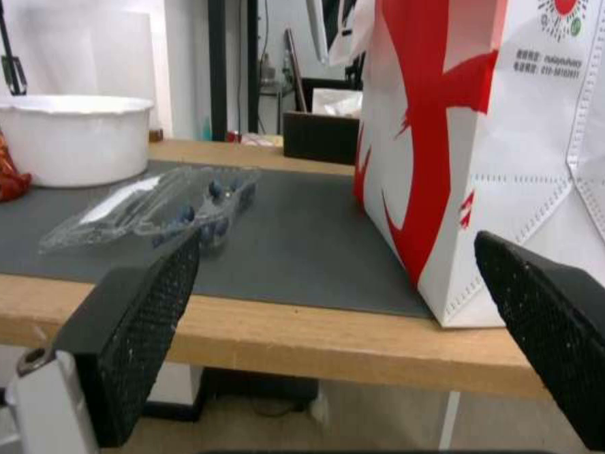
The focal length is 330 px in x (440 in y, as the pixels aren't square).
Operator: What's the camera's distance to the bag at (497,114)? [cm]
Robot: 22.5 cm.
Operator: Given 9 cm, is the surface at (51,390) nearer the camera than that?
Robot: Yep.
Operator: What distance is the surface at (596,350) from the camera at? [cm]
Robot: 6.9 cm.
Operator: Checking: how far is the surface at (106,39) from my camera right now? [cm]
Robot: 81.8 cm.
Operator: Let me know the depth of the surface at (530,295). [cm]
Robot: 9.0 cm.
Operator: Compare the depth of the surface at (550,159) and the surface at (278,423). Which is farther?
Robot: The surface at (278,423).
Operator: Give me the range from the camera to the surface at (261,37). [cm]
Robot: 263.7 cm.
